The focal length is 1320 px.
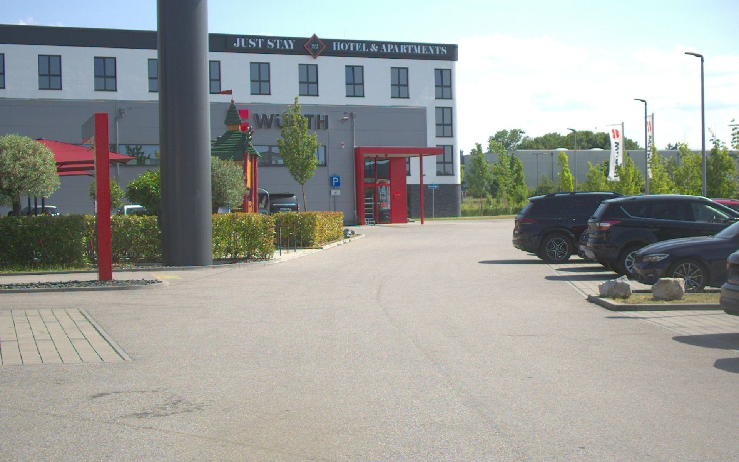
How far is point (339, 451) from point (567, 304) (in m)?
12.8

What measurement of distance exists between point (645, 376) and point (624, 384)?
2.02ft

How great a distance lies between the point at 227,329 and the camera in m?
17.0

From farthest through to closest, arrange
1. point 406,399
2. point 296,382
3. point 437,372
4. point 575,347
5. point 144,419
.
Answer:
1. point 575,347
2. point 437,372
3. point 296,382
4. point 406,399
5. point 144,419

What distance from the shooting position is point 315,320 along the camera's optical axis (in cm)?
1818

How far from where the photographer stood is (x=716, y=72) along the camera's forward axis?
42.0m

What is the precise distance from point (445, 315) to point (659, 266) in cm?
549

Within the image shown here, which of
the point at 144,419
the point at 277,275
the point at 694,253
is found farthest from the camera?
the point at 277,275

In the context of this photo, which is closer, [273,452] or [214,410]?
[273,452]

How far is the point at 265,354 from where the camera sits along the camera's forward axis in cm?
1406

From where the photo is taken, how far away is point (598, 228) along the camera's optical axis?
27.9m

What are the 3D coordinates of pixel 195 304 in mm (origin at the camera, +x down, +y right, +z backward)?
(1241, -2736, -21041)

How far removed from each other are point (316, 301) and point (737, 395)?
11.4 meters

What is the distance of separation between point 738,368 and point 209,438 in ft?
19.8

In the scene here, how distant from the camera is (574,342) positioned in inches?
600

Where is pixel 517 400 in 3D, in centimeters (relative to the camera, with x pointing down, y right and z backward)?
(141, 124, -1080)

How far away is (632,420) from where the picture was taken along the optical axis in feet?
31.8

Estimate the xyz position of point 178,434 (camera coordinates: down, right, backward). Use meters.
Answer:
(1.43, -1.30, -9.09)

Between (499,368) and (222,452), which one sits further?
(499,368)

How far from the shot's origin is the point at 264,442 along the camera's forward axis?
29.0 ft

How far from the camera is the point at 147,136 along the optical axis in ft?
226

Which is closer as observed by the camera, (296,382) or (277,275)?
(296,382)

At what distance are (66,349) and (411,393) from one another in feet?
16.9
